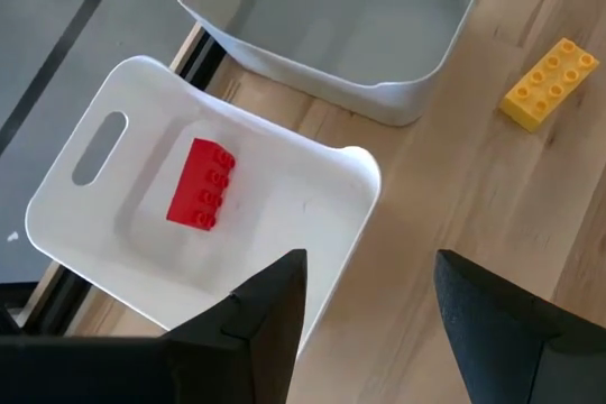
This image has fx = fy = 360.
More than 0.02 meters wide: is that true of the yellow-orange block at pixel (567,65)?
Yes.

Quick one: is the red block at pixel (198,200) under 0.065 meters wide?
Yes.

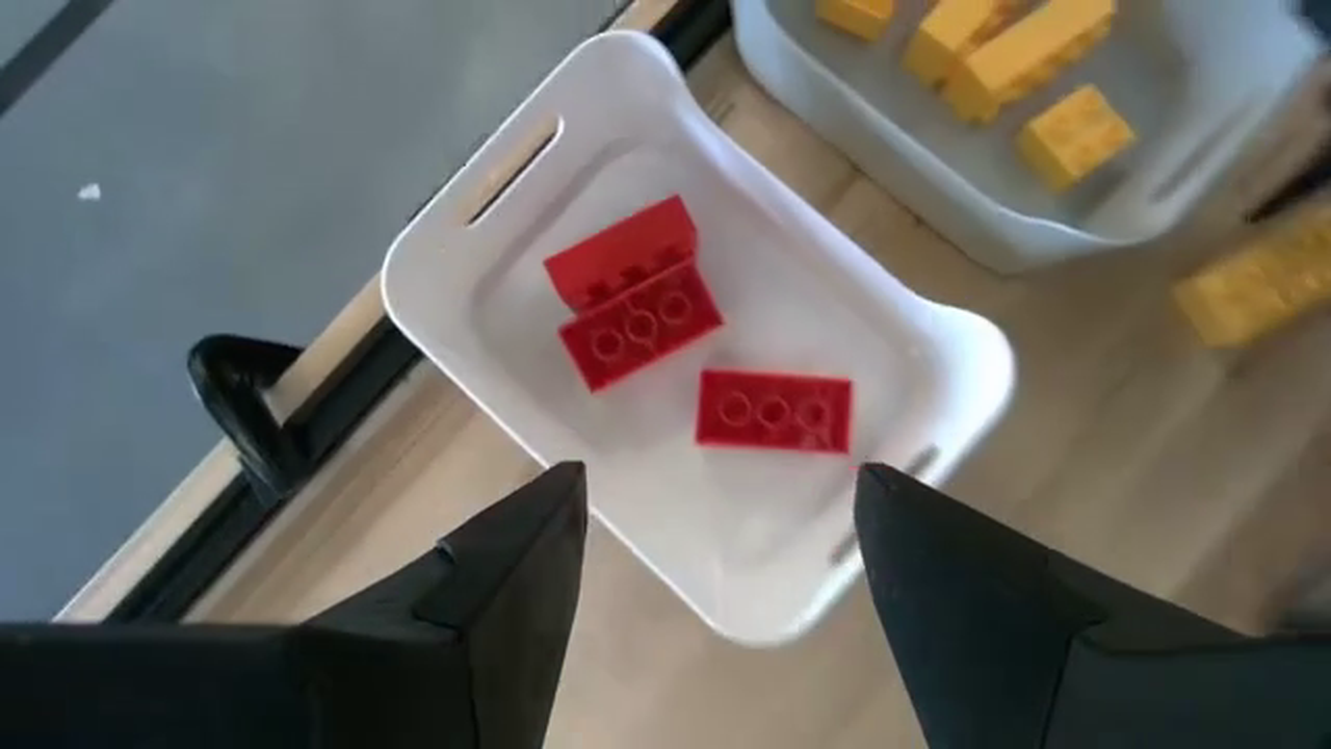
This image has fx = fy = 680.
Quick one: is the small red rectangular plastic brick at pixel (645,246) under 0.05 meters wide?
Yes.

